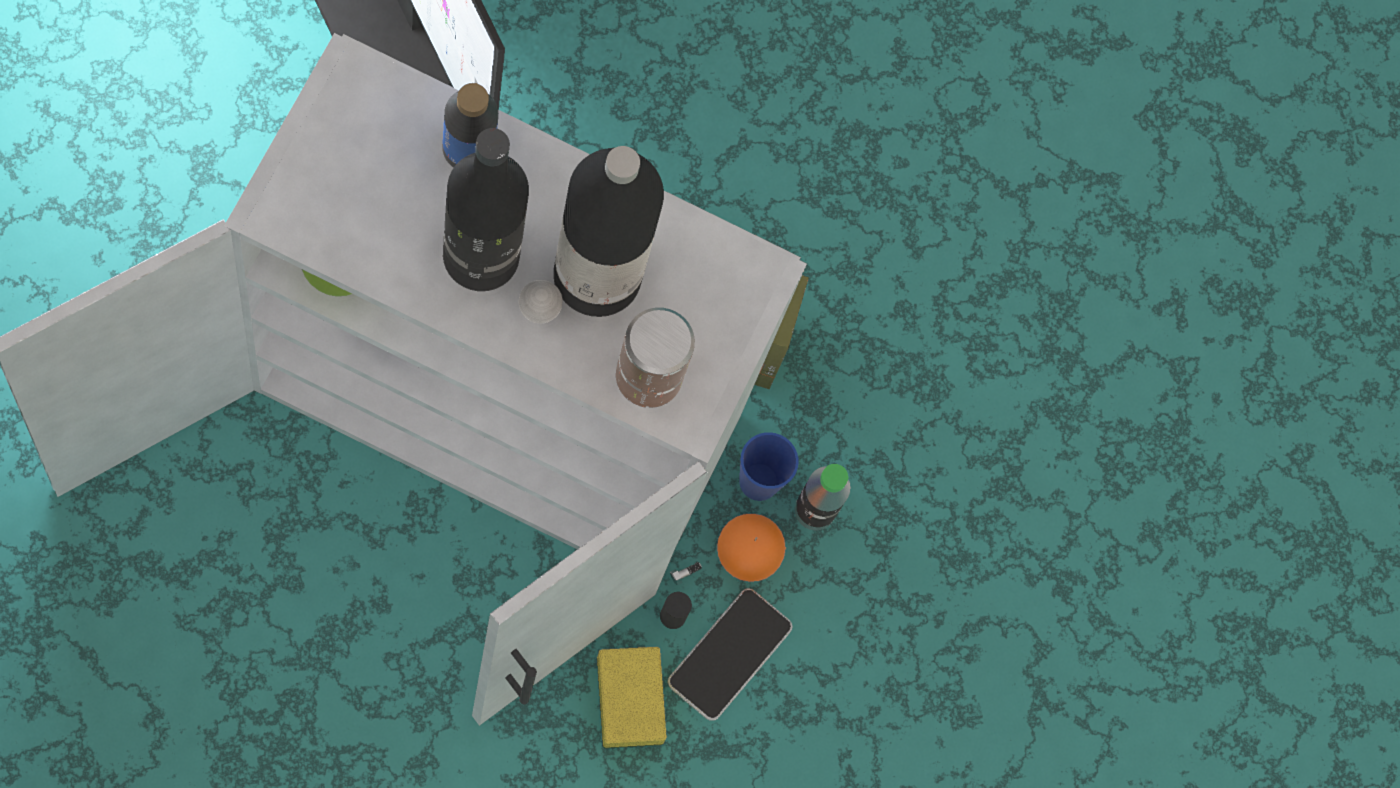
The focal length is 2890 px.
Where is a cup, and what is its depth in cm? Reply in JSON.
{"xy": [767, 465], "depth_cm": 339.9}
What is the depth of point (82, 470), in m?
3.263
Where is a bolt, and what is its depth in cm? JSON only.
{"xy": [684, 573], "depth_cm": 334.4}
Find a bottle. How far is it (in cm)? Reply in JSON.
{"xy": [607, 231], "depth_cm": 262.1}
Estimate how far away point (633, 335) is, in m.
2.718
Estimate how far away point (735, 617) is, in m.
3.340
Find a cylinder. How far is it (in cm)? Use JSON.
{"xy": [675, 610], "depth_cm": 328.0}
